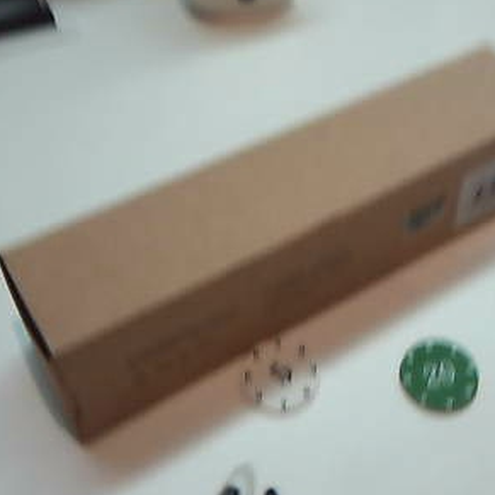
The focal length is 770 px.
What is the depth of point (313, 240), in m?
0.36
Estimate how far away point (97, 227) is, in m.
0.35
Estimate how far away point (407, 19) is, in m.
0.58
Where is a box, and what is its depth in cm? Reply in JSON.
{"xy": [159, 286], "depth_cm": 32.8}
